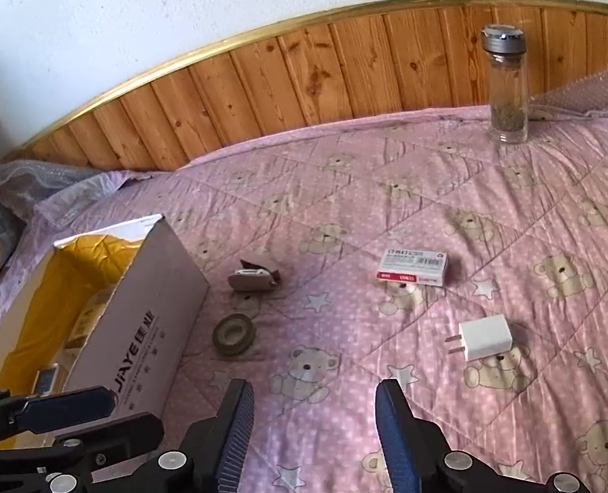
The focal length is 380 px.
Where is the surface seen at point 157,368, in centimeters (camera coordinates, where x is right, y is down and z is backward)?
(-14.9, 11.9, -34.3)

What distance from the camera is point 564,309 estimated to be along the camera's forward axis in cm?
28.9

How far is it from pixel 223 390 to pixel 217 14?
606 millimetres

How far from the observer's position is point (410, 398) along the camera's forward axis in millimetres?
281

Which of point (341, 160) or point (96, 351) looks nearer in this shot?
point (96, 351)

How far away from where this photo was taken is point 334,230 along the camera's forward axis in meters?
0.473

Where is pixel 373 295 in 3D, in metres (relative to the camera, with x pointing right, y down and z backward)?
(0.070, 0.049, -0.373)

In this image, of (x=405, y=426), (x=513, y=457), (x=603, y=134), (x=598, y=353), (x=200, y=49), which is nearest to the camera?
(x=405, y=426)

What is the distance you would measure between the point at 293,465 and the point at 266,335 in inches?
5.67

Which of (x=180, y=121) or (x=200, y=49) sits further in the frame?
(x=180, y=121)

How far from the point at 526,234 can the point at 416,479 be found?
1.274ft

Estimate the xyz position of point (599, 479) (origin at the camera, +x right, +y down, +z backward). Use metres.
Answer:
(0.222, 0.165, -0.171)

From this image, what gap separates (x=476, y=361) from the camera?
286 mm

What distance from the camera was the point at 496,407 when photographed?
24.9cm

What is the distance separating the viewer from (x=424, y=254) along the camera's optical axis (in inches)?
14.83

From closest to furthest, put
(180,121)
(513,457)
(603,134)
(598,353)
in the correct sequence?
(513,457)
(598,353)
(603,134)
(180,121)

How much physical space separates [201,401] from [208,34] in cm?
60.6

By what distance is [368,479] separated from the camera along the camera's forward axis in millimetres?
241

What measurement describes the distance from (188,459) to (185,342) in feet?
1.138

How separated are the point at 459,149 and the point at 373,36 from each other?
239 millimetres

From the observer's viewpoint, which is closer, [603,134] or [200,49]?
[603,134]

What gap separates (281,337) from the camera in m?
0.371

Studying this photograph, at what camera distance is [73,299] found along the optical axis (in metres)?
0.482
